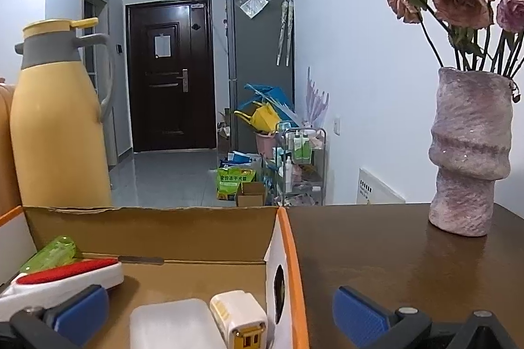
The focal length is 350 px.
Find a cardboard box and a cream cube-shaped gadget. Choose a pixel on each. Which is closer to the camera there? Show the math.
Cardboard box: at (250, 195), depth ≈ 217.6 cm
Cream cube-shaped gadget: at (240, 319), depth ≈ 23.7 cm
Compare the depths: 23.7 < 217.6
Closer: cream cube-shaped gadget
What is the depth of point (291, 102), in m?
2.807
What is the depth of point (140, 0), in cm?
398.2
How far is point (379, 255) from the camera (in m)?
0.397
